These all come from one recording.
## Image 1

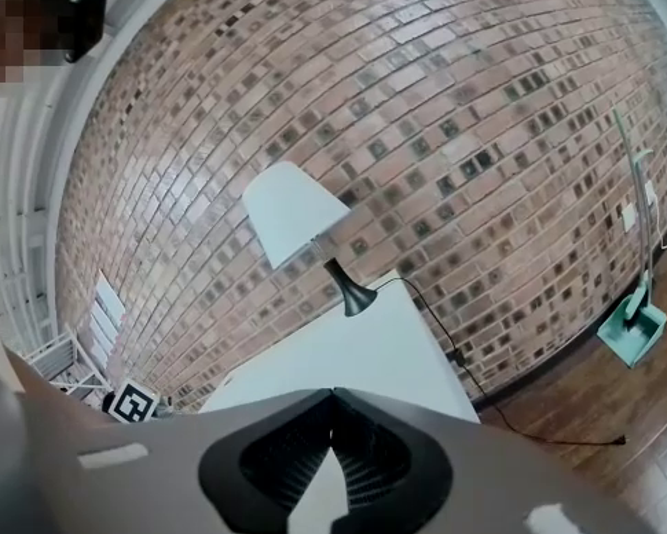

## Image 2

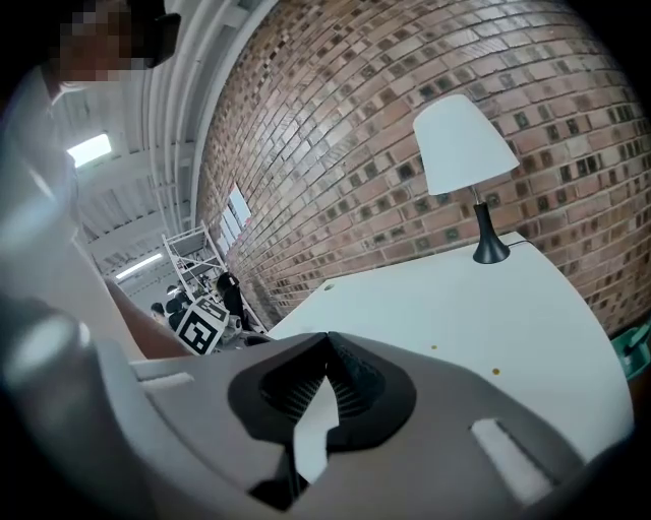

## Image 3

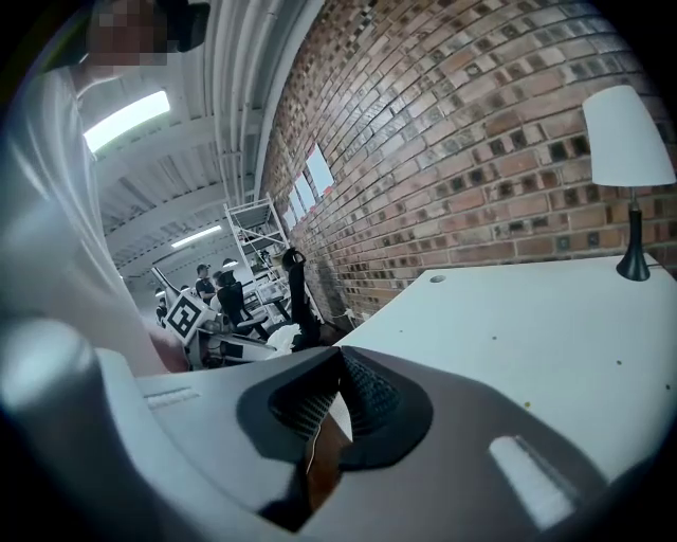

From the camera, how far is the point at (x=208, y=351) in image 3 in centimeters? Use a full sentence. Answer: Seen from the camera, the point at (x=208, y=351) in image 3 lies at a depth of 18.5 cm.
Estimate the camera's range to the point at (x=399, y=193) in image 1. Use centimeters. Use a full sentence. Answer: From where the picture was taken, the point at (x=399, y=193) in image 1 is about 52.4 cm away.
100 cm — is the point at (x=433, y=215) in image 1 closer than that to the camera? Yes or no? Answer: Yes
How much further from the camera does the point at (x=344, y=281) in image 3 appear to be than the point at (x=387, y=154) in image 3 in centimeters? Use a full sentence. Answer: Compared with the point at (x=387, y=154) in image 3, the point at (x=344, y=281) in image 3 is farther from the lens by 72.8 cm.
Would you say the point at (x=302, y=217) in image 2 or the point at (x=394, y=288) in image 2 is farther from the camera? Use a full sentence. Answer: Of the point at (x=302, y=217) in image 2 and the point at (x=394, y=288) in image 2, the one with the larger depth is the point at (x=302, y=217) in image 2.
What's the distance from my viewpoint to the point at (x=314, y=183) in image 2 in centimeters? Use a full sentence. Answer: The point at (x=314, y=183) in image 2 appears at a camera distance of 62.1 cm.
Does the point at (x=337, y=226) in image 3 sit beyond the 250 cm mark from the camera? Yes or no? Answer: No
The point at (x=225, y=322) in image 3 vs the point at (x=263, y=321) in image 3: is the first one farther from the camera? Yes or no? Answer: No
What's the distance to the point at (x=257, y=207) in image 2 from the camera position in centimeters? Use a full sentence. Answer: In camera coordinates, the point at (x=257, y=207) in image 2 has a depth of 93.8 cm.
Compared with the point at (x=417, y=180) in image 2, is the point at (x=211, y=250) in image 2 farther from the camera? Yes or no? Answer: Yes
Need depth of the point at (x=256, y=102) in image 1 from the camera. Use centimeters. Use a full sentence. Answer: From the lens, the point at (x=256, y=102) in image 1 is about 51.1 cm away.
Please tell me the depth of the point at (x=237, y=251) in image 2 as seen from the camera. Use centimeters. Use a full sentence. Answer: The camera is separated from the point at (x=237, y=251) in image 2 by 147.7 cm.
